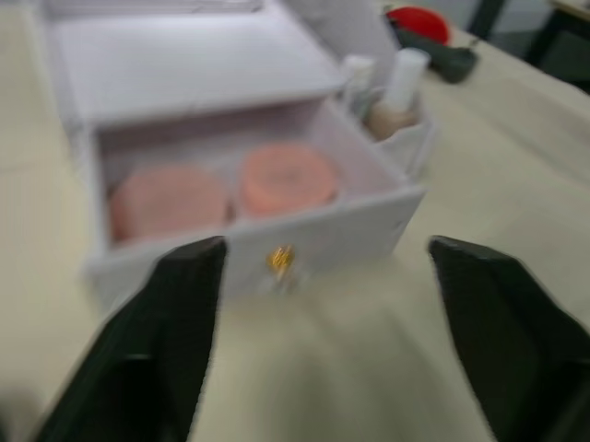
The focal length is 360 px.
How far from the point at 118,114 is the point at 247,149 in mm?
78

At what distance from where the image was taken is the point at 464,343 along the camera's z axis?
0.08 m

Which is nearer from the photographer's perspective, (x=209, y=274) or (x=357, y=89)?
(x=209, y=274)

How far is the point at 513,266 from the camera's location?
73 millimetres

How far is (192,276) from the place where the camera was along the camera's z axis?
7.2 cm

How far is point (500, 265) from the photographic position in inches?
2.87

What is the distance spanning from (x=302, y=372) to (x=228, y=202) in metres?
0.11

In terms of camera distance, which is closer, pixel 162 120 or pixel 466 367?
pixel 466 367

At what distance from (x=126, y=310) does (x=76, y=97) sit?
165mm

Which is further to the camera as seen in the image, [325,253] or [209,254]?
[325,253]

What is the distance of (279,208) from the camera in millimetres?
193

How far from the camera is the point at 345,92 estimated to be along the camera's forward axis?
0.24m

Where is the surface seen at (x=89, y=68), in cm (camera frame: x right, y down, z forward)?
(-11.6, -8.7, 20.9)

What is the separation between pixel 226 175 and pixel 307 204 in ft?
0.21

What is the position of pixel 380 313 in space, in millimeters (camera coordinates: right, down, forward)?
(61, 65, 249)

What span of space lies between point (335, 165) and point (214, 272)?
0.16m

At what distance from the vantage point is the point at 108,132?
0.19 m

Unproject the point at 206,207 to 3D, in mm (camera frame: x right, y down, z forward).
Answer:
(-43, -6, 187)

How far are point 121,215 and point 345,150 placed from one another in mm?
134

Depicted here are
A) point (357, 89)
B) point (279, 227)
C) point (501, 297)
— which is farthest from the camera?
point (357, 89)

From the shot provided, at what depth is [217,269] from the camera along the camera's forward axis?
89 mm

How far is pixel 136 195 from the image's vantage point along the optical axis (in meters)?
0.19

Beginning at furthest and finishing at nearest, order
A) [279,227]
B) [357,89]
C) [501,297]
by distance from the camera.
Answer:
1. [357,89]
2. [279,227]
3. [501,297]
